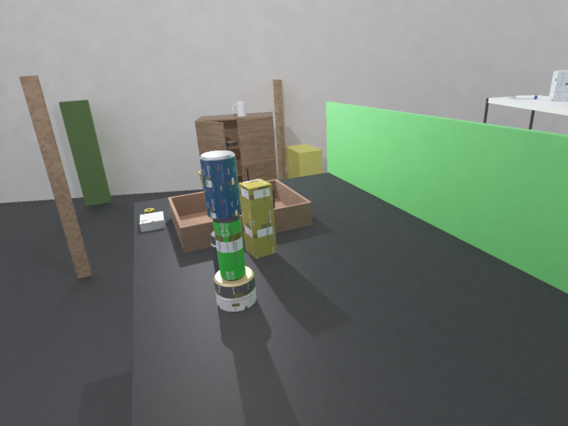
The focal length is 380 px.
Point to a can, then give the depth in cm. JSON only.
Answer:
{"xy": [221, 184], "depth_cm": 69.5}

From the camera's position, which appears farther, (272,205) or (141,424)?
(272,205)

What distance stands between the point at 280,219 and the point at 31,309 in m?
1.839

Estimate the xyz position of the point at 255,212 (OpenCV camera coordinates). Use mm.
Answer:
(-71, -1, 963)

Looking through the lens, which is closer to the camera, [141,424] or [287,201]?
[141,424]

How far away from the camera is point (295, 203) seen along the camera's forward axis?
127.4 cm

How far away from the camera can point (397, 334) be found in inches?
27.53

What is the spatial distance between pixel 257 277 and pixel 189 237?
25.9cm

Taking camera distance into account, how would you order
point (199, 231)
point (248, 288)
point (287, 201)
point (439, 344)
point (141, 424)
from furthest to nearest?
point (287, 201)
point (199, 231)
point (248, 288)
point (439, 344)
point (141, 424)

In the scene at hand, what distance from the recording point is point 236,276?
0.767 m

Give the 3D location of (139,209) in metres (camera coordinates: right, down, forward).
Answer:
(-0.542, -0.012, 1.426)

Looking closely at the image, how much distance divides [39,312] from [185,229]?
1642 mm

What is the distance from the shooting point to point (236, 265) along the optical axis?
2.490ft

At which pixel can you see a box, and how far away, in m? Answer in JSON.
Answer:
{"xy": [152, 221], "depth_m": 1.222}

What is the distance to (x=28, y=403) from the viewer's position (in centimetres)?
153.8

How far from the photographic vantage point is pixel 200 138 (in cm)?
282.5

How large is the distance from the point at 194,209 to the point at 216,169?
0.686 m

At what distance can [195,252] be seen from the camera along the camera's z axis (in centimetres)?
106.3

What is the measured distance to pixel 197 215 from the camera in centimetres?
132.6
